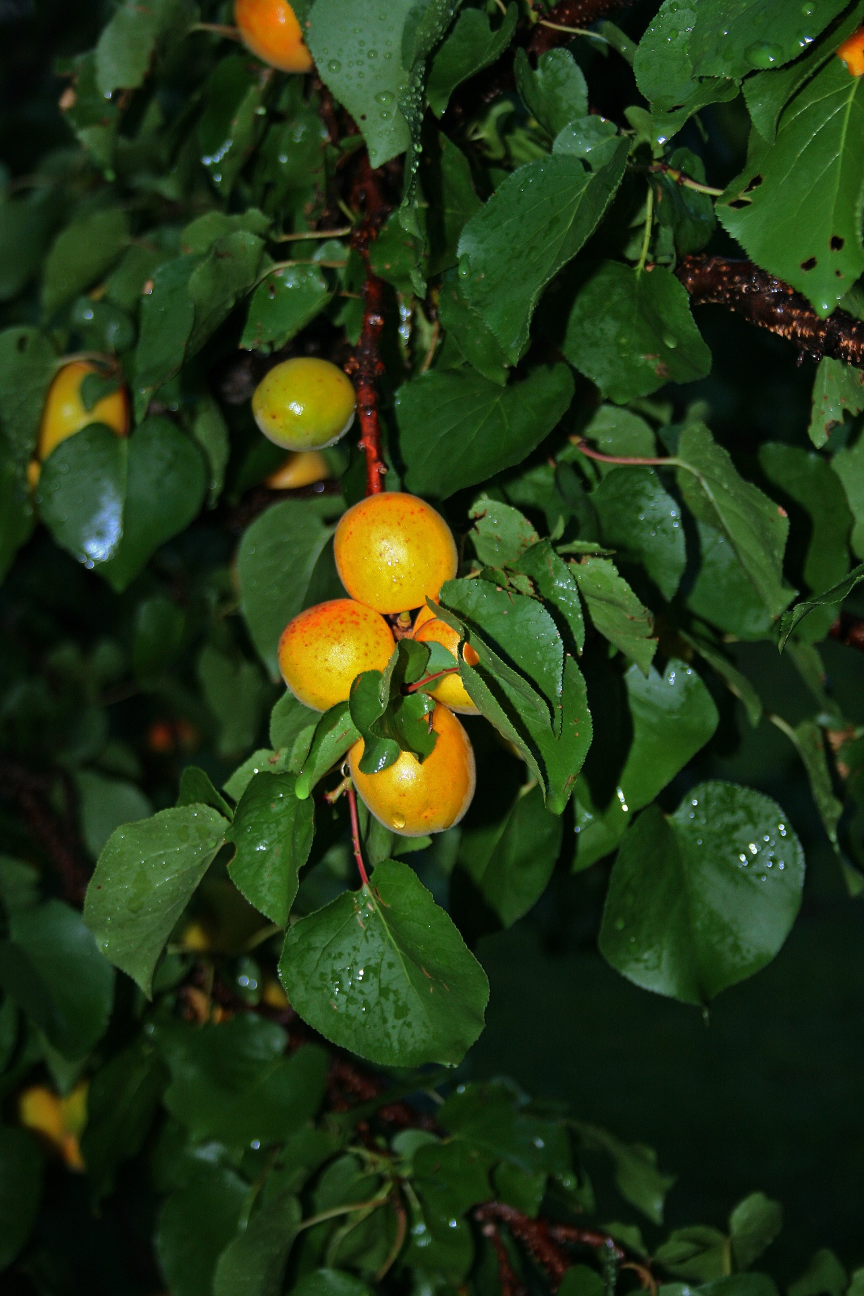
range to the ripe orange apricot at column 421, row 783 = 45.6 centimeters
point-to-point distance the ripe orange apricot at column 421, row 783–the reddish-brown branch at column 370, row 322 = 18.3 centimeters
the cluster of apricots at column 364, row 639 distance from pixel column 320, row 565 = 12.4 centimeters
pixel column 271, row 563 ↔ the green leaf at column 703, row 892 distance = 20.9 centimeters
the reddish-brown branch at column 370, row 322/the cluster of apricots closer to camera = the cluster of apricots
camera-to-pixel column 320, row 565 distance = 58.5 centimeters
